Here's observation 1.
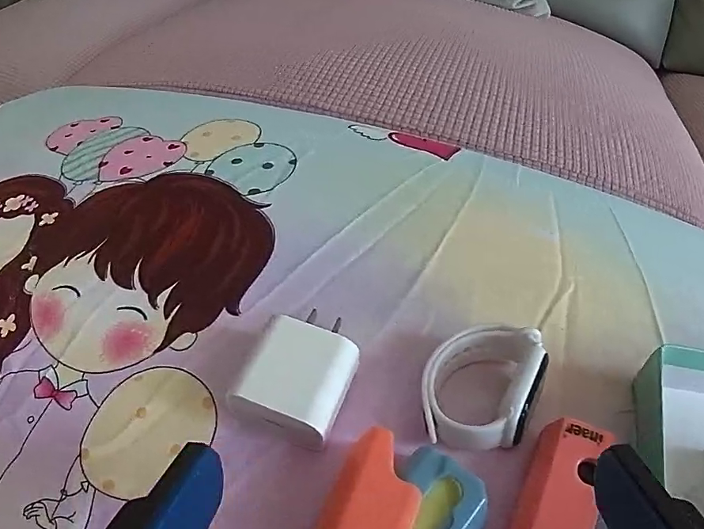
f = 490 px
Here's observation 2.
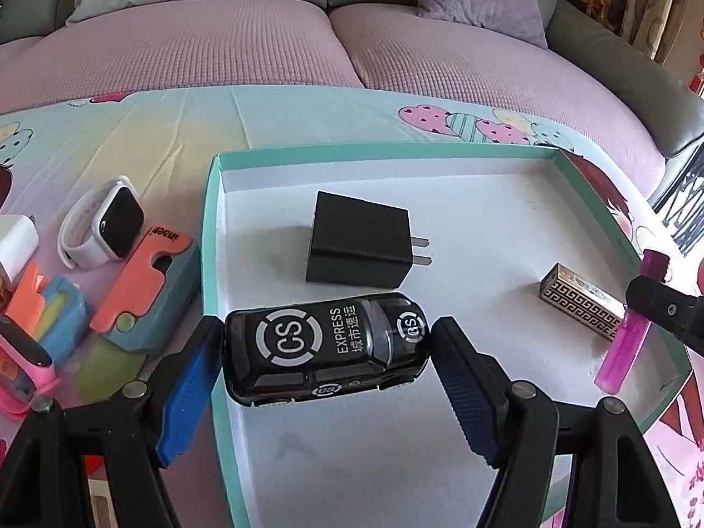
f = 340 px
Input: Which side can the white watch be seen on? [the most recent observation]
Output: Left.
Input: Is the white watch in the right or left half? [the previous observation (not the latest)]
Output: Right.
